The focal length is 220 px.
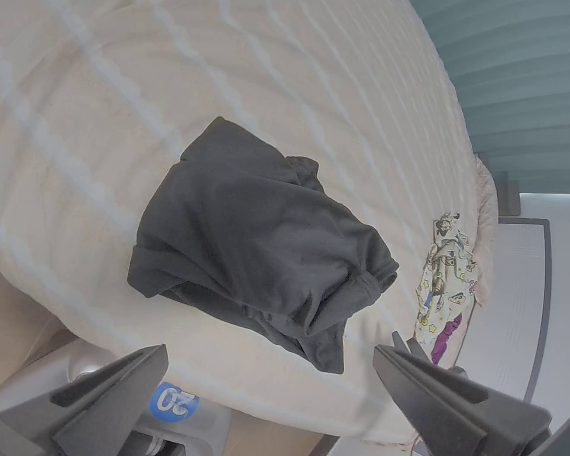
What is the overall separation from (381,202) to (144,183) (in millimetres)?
352

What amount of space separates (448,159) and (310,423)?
833mm

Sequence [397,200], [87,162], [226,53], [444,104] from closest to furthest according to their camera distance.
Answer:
[87,162]
[226,53]
[397,200]
[444,104]

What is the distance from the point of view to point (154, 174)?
0.165 metres

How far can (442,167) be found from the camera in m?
0.601

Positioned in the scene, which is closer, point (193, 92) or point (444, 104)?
point (193, 92)

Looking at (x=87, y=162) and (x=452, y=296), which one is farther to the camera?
(x=452, y=296)

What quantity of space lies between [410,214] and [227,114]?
0.409 meters

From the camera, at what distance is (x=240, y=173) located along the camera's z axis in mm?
176

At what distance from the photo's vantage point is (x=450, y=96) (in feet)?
2.583

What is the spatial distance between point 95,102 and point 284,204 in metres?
0.184

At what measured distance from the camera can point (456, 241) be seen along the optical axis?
1.669ft

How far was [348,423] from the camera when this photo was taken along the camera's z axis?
0.346 m

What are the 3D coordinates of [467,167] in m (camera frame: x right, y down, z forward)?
(0.847, -0.289, 0.868)

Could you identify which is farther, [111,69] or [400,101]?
[400,101]

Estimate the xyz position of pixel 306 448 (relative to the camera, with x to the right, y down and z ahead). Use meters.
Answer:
(0.148, 1.244, 0.934)

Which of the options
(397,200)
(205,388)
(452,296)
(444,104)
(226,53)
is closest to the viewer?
(205,388)

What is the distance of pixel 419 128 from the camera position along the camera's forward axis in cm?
50.2

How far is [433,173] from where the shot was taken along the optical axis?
546mm

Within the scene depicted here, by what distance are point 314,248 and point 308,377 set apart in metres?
0.193

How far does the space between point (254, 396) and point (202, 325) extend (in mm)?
118

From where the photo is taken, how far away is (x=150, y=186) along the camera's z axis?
0.163m

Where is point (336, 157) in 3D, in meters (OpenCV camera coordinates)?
(0.072, -0.098, 0.305)
